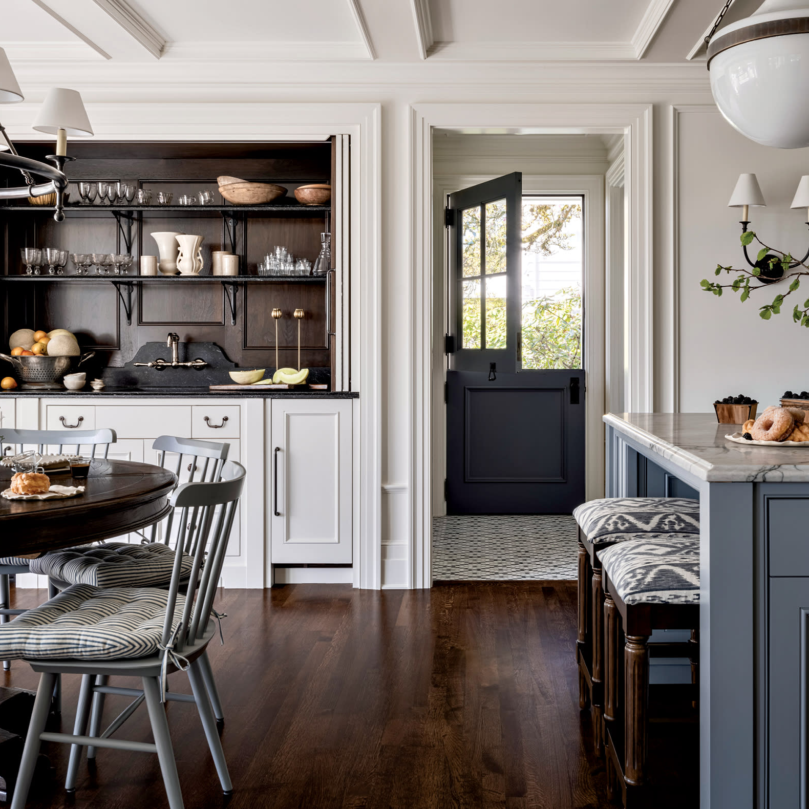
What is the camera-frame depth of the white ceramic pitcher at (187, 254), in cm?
435.2
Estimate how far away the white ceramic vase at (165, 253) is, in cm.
440.6
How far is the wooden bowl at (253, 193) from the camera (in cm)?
430.1
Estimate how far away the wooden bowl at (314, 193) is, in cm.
428.5
